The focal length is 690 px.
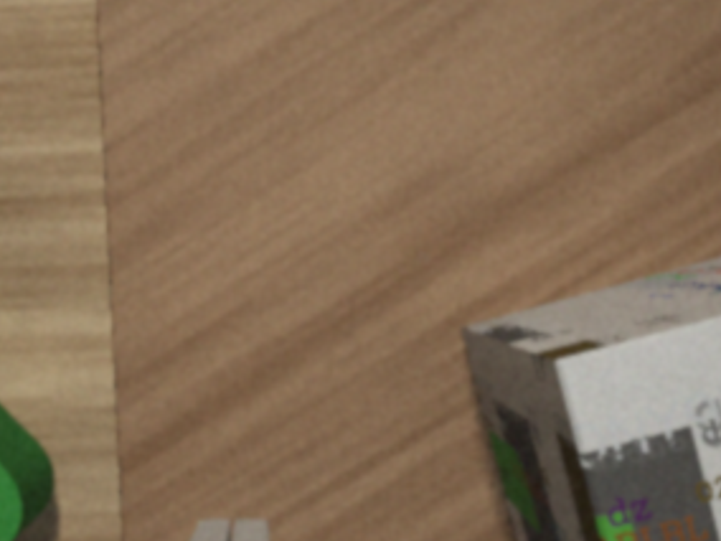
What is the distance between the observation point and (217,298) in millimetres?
192

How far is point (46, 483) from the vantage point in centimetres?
17.9

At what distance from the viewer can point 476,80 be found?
19.9cm

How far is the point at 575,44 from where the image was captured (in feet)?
0.664

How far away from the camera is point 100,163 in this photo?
0.612 feet

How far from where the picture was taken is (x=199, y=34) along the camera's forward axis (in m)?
0.191
